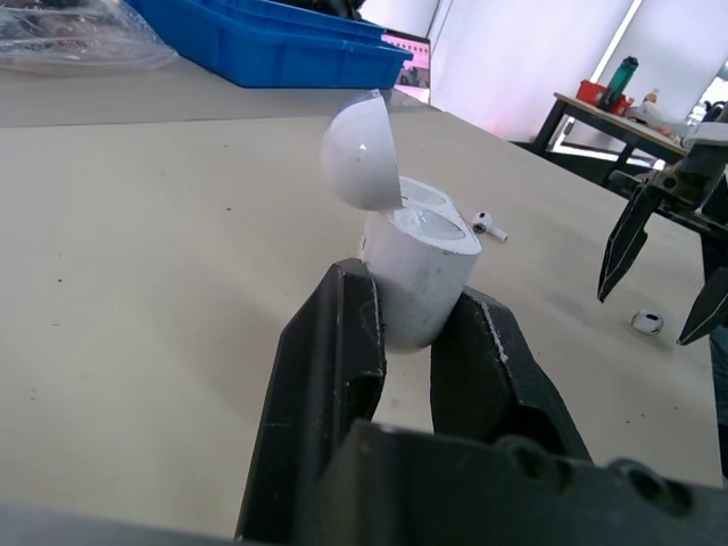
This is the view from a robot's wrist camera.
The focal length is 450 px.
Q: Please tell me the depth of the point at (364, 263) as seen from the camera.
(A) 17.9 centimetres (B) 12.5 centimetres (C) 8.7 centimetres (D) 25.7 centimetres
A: (C)
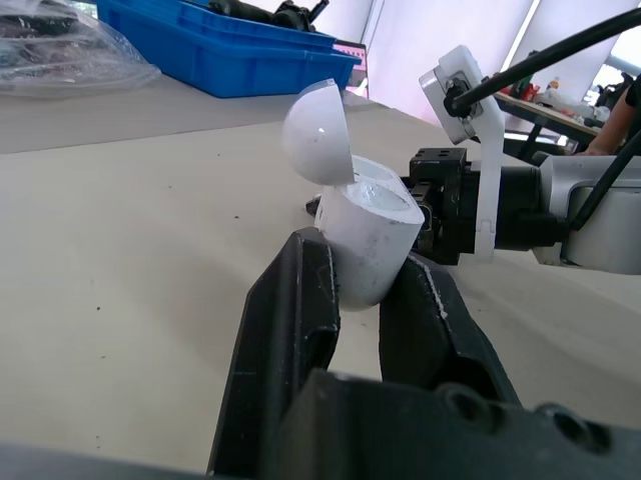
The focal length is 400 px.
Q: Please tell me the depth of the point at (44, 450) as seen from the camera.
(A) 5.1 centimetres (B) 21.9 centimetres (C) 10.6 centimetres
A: (C)
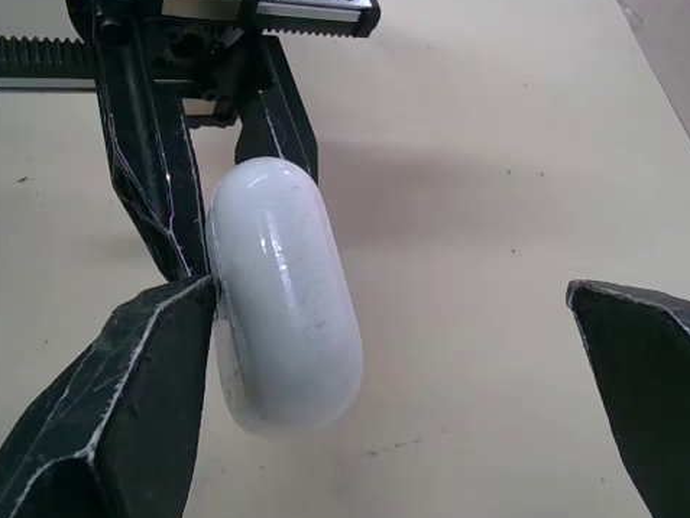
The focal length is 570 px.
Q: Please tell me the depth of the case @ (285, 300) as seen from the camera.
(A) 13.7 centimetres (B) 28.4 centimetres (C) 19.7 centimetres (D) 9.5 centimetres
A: (D)
